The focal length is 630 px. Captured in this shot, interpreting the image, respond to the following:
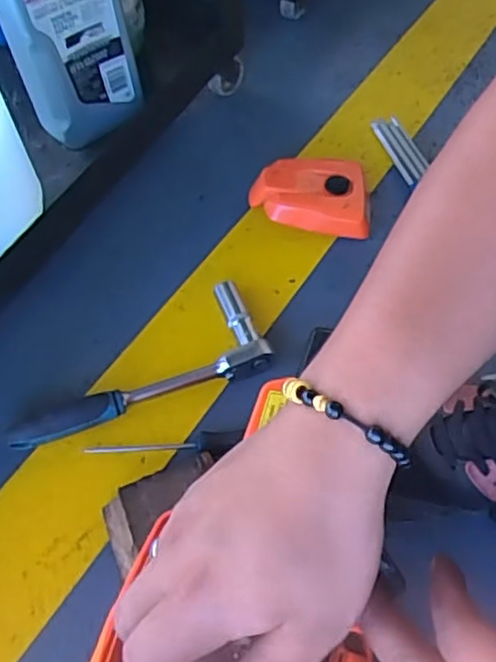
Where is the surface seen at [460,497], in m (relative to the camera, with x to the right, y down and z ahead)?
(0.164, 0.128, 0.489)

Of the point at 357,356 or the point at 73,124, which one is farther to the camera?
the point at 73,124

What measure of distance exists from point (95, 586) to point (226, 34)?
0.618m

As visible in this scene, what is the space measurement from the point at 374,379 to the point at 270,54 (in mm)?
683

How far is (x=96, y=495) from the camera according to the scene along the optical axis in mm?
539

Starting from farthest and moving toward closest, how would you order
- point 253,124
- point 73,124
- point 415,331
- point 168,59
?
point 253,124, point 168,59, point 73,124, point 415,331

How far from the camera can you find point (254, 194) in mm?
698

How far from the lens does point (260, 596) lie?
0.238 meters

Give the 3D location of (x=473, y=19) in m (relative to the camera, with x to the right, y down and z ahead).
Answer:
(0.331, -0.456, 0.897)

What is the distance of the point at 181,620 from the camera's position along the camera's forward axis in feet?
0.815

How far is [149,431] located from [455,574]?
1.166 ft

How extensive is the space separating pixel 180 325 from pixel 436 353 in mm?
398

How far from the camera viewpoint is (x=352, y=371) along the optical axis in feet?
0.857

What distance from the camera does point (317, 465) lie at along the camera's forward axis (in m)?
0.251

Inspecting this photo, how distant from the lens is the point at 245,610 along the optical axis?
0.241 m

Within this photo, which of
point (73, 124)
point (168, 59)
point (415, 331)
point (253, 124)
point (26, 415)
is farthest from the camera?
point (253, 124)

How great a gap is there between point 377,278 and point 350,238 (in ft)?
1.319

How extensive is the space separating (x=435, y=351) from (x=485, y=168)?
0.294 ft

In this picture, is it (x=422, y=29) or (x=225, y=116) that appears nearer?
(x=225, y=116)

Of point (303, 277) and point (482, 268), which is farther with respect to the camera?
point (303, 277)

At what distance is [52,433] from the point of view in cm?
54.5

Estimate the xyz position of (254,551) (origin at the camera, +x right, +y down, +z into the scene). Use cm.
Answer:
(0.3, 8.3, 24.3)

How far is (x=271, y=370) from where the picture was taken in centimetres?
59.7
